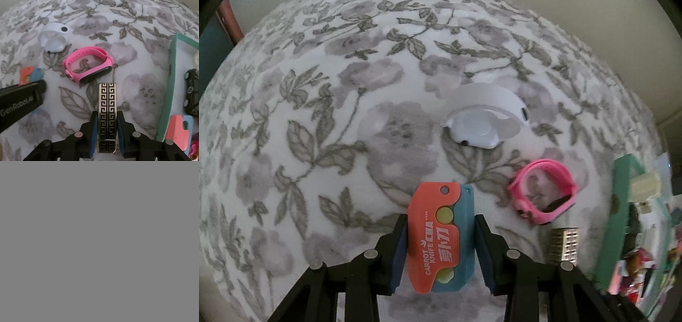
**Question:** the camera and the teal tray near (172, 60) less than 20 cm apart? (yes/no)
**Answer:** Yes.

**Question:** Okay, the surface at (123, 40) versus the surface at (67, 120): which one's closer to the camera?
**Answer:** The surface at (67, 120) is nearer the lens.

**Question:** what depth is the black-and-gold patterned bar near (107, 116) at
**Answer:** The depth is 11.1 cm.

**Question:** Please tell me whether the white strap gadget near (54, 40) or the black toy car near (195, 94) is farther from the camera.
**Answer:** The white strap gadget is the farther one.

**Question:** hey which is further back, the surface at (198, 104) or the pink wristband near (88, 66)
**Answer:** Probably the pink wristband near (88, 66).

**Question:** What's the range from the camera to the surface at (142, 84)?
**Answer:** About 13.6 cm from the camera.

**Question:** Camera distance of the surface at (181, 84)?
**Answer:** 12.7 cm.

